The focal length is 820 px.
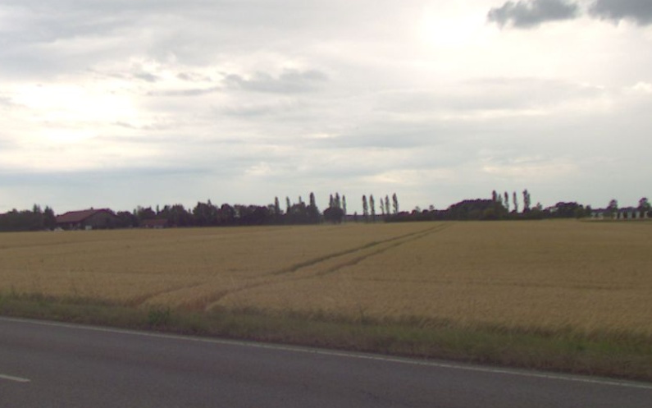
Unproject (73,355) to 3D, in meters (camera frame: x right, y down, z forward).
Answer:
(-3.21, 1.87, 10.01)

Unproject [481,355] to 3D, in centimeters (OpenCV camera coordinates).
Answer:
(181, 176, 1018)

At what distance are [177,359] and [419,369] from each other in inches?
114

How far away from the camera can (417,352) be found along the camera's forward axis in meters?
10.6

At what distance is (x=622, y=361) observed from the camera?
9.45 m

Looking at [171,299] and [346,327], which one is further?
[171,299]

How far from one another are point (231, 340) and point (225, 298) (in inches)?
374

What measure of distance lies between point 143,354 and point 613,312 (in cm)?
858

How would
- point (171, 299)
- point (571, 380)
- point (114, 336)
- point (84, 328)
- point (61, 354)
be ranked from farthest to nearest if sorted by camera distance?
1. point (171, 299)
2. point (84, 328)
3. point (114, 336)
4. point (61, 354)
5. point (571, 380)

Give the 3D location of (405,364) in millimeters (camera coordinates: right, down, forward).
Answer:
(892, 1820, 9772)

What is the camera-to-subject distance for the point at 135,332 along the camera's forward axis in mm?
12982

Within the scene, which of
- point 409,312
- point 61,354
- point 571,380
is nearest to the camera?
point 571,380

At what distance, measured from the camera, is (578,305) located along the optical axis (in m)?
16.2

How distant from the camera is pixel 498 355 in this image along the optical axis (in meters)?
10.1

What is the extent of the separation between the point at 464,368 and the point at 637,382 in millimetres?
1721

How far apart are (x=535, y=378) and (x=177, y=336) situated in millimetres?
5630

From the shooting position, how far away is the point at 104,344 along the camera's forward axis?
11324 mm

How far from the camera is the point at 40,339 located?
11859 mm

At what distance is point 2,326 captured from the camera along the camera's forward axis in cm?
1376

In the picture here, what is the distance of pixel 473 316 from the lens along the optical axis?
48.5ft

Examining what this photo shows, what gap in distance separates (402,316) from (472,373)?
5.53 m

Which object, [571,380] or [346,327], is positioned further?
[346,327]

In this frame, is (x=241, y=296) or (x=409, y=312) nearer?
(x=409, y=312)
